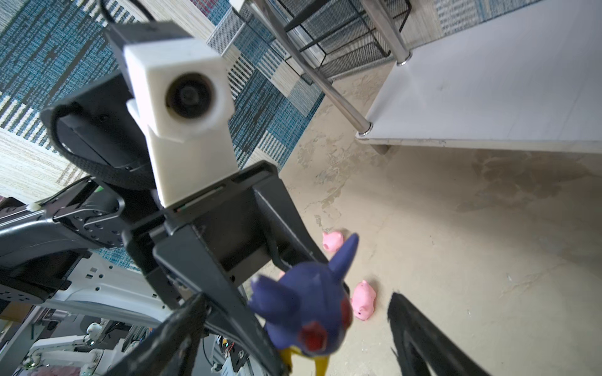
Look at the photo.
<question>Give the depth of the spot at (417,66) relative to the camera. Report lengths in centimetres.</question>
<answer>38.4 centimetres.</answer>
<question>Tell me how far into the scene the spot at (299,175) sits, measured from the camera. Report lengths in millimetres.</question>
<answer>650 millimetres.</answer>
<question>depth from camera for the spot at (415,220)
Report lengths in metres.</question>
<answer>0.320 metres.</answer>
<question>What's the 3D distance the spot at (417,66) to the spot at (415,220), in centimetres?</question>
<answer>26.3 centimetres.</answer>
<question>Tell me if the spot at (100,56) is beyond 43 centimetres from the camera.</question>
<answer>Yes.</answer>
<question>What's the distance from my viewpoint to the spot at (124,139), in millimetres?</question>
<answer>156 millimetres.</answer>
